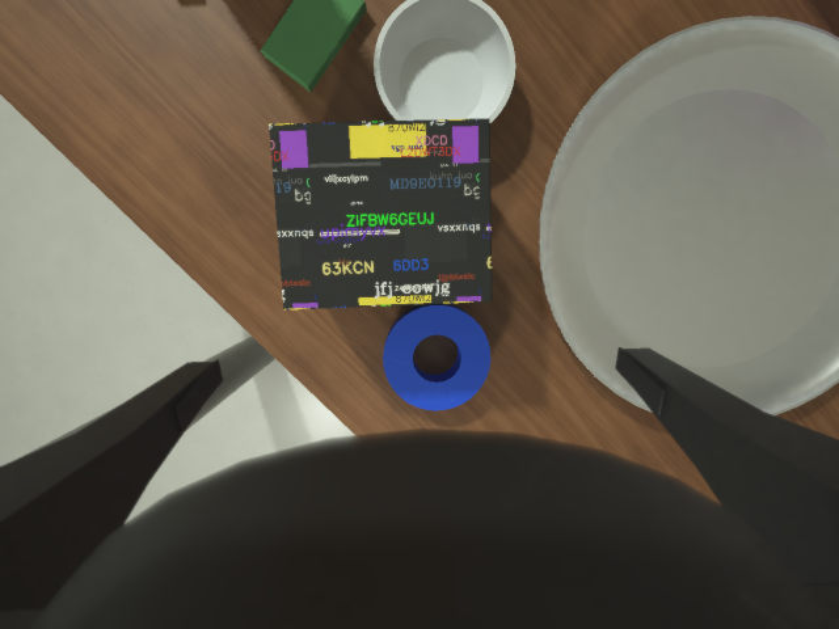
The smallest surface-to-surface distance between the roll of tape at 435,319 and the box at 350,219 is 0.3 inches.
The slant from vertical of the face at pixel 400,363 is 90°.
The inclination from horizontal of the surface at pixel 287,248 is 0°.
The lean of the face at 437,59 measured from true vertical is 90°.
